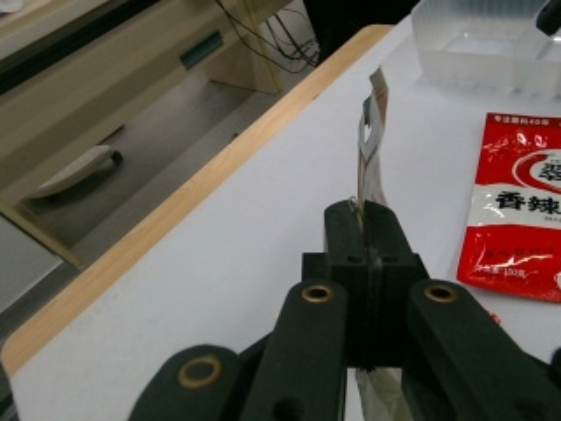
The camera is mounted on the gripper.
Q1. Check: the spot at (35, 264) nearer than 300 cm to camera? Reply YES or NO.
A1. YES

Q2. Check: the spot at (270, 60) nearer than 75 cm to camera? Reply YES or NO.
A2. NO

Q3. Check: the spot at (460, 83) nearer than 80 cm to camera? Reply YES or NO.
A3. YES

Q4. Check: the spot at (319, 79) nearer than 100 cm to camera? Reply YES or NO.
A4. YES

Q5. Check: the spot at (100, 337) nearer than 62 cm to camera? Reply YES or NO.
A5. YES

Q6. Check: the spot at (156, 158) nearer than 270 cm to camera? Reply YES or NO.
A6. YES

